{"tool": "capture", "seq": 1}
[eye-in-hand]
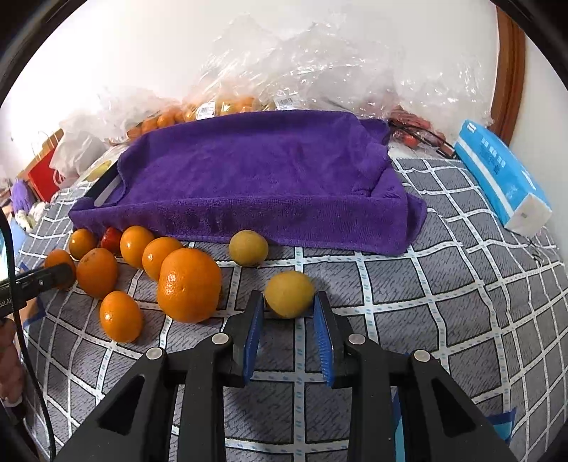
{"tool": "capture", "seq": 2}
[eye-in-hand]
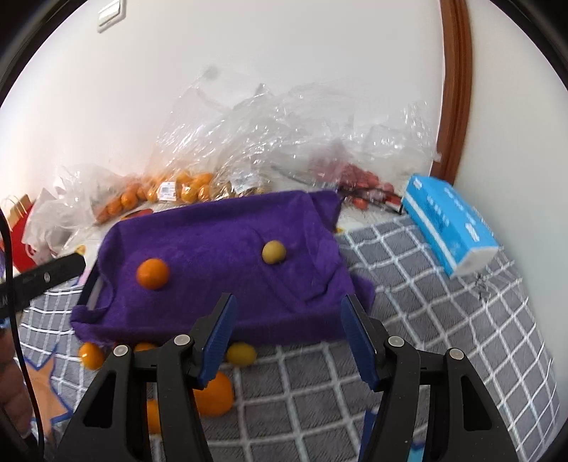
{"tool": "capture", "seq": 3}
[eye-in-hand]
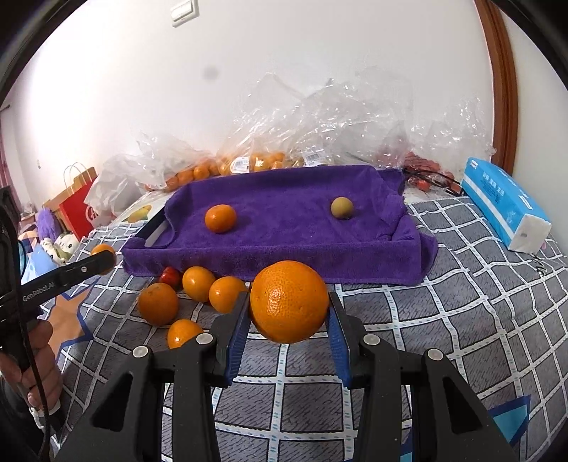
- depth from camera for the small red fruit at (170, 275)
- Roughly 20.0 cm.
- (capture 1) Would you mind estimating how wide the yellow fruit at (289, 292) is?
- Roughly 2.5 cm.
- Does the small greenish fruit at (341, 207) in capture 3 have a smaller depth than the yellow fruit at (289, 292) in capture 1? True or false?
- False.
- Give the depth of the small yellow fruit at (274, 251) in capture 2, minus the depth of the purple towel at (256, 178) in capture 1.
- 4.2 cm.
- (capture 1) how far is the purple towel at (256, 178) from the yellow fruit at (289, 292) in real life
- Roughly 13.7 cm.
